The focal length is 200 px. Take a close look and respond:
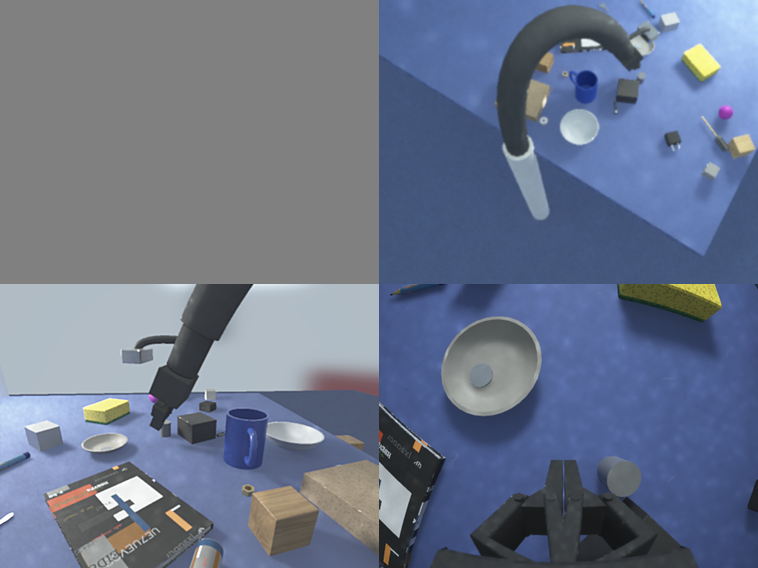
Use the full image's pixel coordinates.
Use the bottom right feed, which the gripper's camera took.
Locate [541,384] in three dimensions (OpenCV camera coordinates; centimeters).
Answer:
(-2.2, -3.4, 16.0)

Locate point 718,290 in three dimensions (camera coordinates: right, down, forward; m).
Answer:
(0.212, -0.191, 0.183)

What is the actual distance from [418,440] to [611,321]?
0.678ft

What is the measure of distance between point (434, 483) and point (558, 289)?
0.708ft

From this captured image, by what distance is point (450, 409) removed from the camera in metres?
0.154

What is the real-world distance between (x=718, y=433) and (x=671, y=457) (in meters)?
0.067

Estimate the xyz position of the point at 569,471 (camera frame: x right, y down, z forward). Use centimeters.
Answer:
(0.1, 2.5, 10.9)

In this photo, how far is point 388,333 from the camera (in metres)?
0.150

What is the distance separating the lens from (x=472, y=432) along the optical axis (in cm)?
15.4

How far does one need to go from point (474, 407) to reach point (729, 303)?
33.9cm

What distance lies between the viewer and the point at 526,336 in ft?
0.484

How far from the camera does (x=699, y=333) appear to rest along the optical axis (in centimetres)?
17.5

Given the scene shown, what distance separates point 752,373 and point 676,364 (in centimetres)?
13.6

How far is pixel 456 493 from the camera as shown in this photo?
151 millimetres

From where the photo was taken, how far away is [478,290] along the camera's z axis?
0.159 meters

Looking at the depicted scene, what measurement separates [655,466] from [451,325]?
232mm

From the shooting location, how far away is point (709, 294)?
0.137 m

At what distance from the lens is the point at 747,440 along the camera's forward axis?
0.175 m
